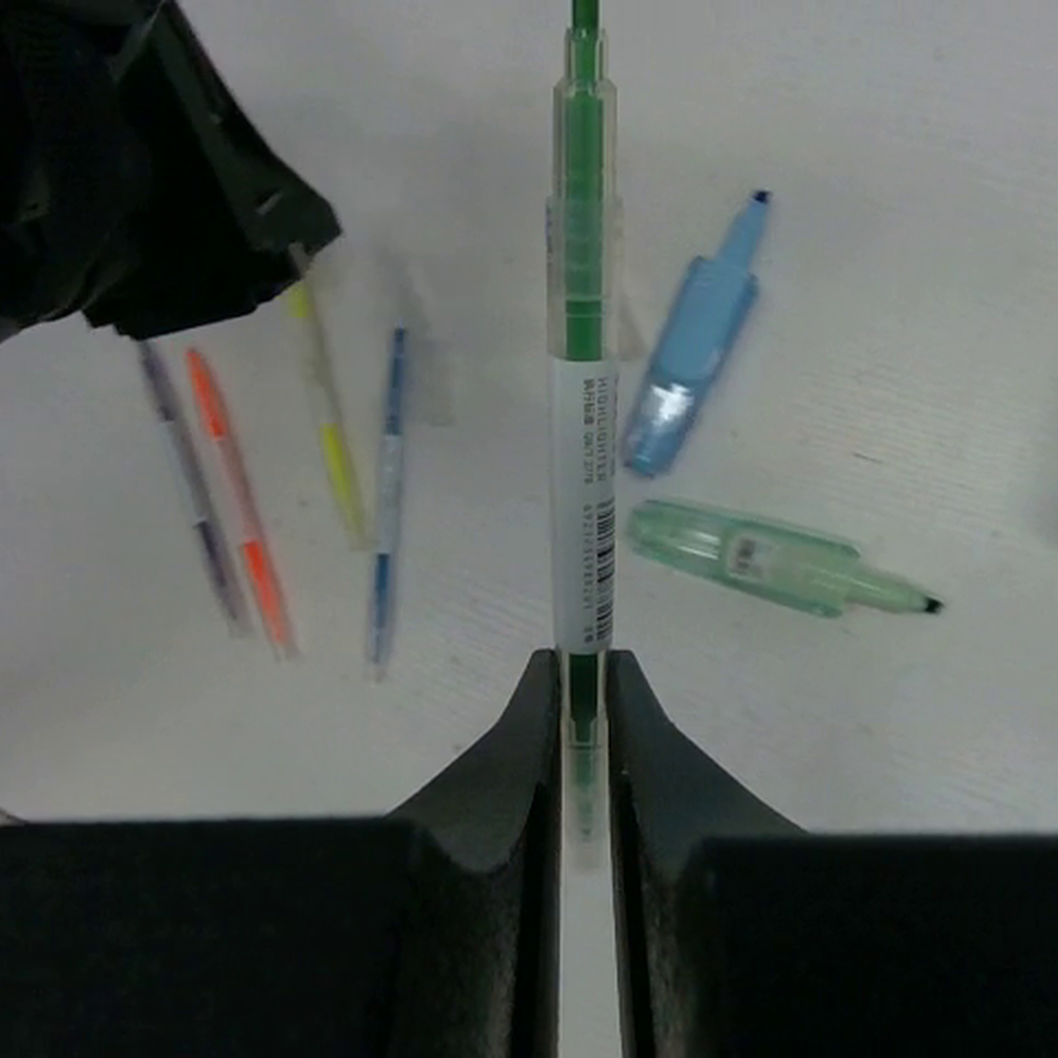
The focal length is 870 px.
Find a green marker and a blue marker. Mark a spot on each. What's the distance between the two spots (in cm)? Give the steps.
Green marker: at (792, 567), depth ≈ 30.7 cm
Blue marker: at (708, 309), depth ≈ 31.6 cm
Offset across the image ≈ 9.8 cm
Depth offset = 31.6 − 30.7 = 0.9 cm
Total distance = √(offset across the image² + depth offset²) = √(9.8² + 0.9²) = 9.8 cm
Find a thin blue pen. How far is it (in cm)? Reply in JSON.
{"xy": [391, 446], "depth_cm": 35.7}
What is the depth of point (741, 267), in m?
0.317
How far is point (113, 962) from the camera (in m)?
0.031
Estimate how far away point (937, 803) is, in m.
0.306
